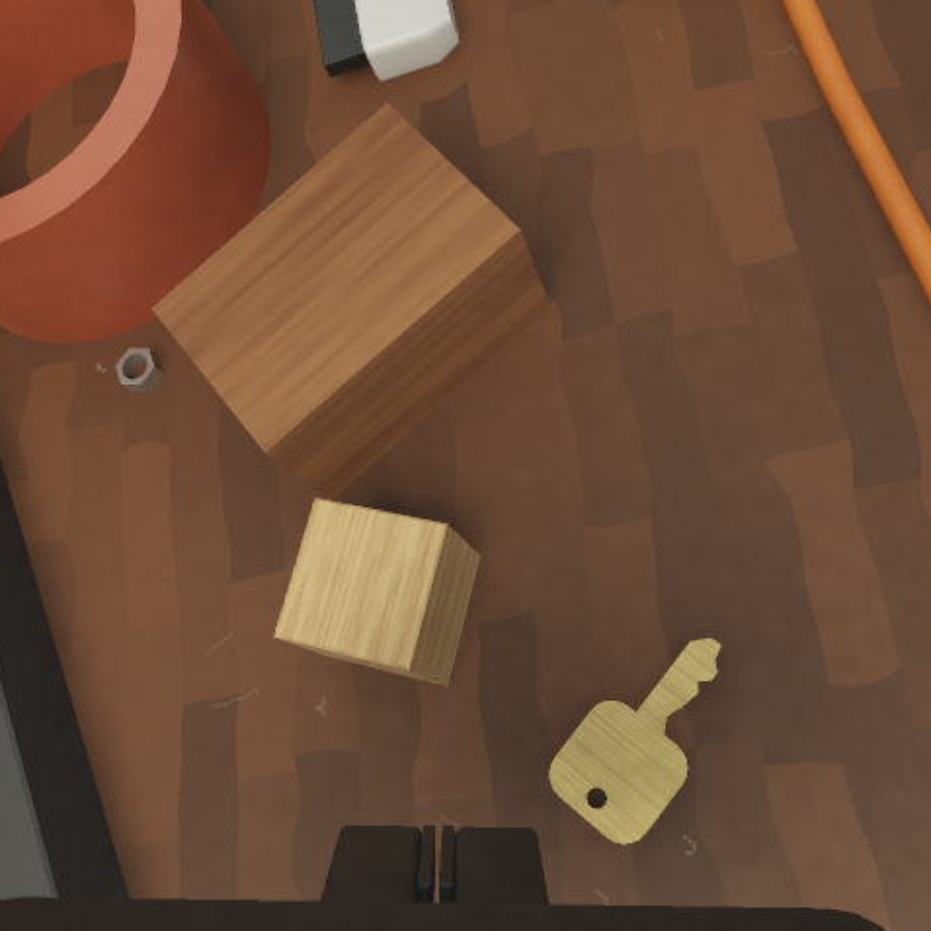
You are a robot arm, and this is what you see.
<question>How far are the pincers' tips from the block at column 356, row 303, in centimeters? Number only.</question>
<answer>11</answer>
<question>Vertical offset of the roll of tape at column 84, row 221 w.r.t. gripper axis, tool frame. Give it in centimeters. Number only. Count down as positive.</question>
<answer>-10</answer>
<question>how much up/down does the arm need to go, in the gripper's own frame, to face the block at column 379, row 590 straight on
Give it in centimeters. Number only. Count down as positive.</question>
<answer>-3</answer>
<question>Tell me the sideways distance I'd have to cover to line up with the roll of tape at column 84, row 221. Give it in centimeters. Number only. Positive means right.</question>
<answer>-8</answer>
